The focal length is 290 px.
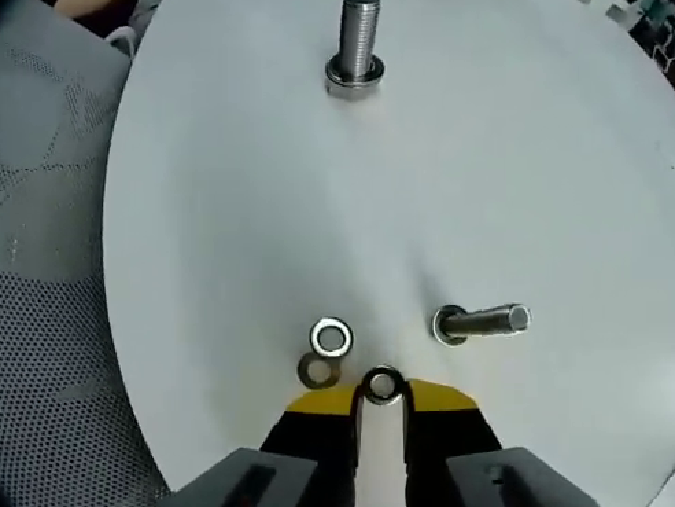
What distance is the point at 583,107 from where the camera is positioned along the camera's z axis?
0.18 metres

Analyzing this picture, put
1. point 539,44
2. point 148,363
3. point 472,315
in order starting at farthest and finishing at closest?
point 539,44 > point 148,363 > point 472,315

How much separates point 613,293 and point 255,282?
0.771ft

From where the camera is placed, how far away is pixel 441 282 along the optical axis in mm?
137

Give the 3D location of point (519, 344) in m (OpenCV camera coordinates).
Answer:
(0.097, 0.050, 0.128)

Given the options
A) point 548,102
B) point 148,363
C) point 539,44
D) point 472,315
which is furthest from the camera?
point 539,44

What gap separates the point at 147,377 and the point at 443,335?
16.1 cm

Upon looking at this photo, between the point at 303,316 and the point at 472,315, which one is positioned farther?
the point at 303,316

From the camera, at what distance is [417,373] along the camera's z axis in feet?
0.41

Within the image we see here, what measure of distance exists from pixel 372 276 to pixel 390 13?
0.25m

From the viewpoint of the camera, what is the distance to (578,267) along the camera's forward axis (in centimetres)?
13.8

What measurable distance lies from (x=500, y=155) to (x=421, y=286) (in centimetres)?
10.3

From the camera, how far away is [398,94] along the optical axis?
6.63 inches

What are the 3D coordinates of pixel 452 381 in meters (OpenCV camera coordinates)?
(0.055, 0.064, 0.124)

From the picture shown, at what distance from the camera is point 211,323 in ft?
0.44

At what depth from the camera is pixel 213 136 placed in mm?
161

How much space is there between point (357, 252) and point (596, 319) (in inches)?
6.48

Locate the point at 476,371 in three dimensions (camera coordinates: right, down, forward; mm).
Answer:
(69, 60, 125)

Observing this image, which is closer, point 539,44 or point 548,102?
point 548,102

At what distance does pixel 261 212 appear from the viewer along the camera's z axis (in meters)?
0.15

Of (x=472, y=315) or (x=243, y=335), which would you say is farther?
(x=243, y=335)

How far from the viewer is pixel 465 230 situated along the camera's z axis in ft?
0.47

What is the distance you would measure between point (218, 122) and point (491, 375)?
22.0 cm
